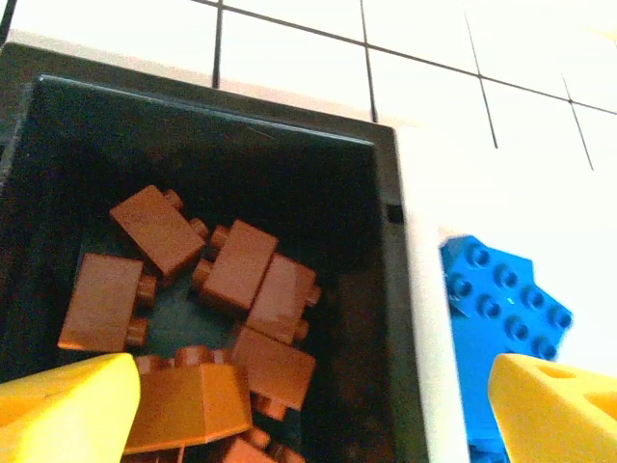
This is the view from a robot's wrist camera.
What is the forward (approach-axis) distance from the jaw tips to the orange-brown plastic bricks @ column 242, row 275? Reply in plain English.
In the pointing direction, the distance still to close between the jaws and the orange-brown plastic bricks @ column 242, row 275 is 5.8 cm.
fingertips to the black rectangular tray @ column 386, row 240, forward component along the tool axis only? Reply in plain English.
The fingertips would draw even with the black rectangular tray @ column 386, row 240 after a forward move of 4.1 cm.
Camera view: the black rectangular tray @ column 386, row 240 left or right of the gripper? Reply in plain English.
To reach the black rectangular tray @ column 386, row 240, the hand has to go right.
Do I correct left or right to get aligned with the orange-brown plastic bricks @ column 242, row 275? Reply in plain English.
Relative to the gripper, the orange-brown plastic bricks @ column 242, row 275 is on the left.
